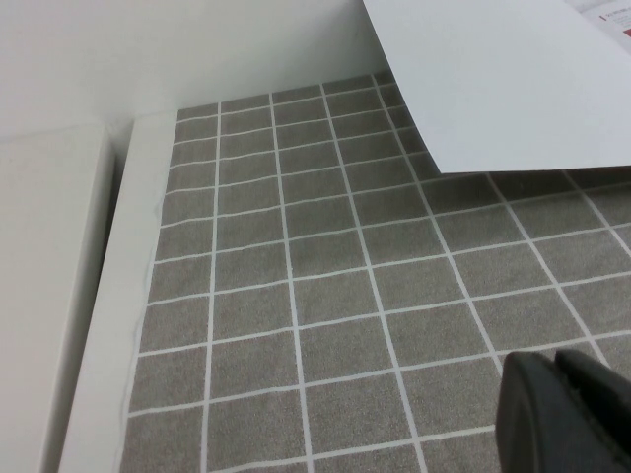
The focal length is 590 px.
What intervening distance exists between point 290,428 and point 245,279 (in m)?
0.12

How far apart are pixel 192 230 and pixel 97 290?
0.08 metres

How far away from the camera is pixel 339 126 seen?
20.88 inches

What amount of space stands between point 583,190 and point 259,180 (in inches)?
9.39

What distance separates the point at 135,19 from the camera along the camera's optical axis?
518mm

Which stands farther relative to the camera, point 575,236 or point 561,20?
point 561,20

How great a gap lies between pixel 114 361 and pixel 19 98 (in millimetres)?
324

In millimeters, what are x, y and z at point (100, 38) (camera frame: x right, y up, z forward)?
(-185, 181, 525)

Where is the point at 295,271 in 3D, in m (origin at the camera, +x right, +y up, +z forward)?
(-0.011, -0.017, 0.389)

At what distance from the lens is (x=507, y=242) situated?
378mm

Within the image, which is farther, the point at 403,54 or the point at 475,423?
the point at 403,54

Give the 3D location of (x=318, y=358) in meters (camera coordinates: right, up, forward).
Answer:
(0.004, -0.063, 0.329)

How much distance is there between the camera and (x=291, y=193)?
460mm

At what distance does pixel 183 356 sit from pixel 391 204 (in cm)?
18.2

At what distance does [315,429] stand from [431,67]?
0.960 feet

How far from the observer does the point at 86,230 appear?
46.8 centimetres

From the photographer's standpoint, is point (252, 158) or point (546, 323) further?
point (252, 158)

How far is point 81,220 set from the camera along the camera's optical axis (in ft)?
1.56

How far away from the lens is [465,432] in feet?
0.92

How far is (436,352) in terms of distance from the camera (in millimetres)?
320

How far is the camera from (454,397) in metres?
0.30
